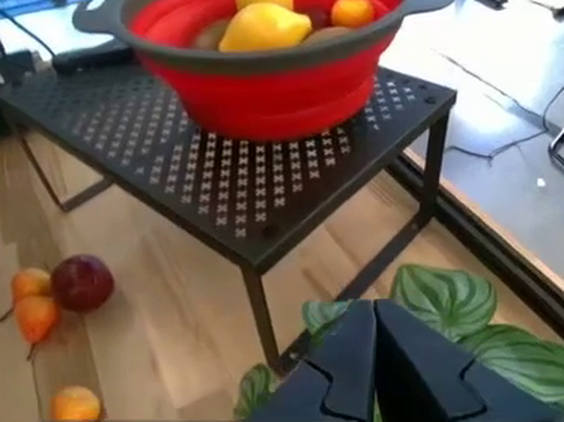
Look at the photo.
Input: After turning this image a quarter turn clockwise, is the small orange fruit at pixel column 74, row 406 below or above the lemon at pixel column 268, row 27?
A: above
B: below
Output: A: above
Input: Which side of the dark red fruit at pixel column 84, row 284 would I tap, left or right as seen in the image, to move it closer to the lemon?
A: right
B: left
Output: B: left
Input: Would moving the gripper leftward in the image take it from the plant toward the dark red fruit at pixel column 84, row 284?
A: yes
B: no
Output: A: yes
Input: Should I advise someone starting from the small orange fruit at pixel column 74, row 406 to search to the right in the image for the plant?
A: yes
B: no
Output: A: yes
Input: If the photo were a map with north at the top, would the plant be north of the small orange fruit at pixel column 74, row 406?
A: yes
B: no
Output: A: yes
